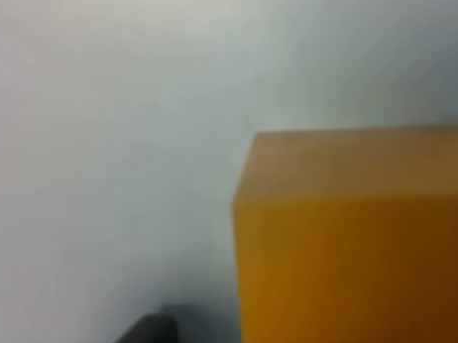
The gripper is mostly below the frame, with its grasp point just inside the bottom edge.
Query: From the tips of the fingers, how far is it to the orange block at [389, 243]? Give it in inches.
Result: The orange block at [389, 243] sits 1.7 inches from the gripper's fingertips.
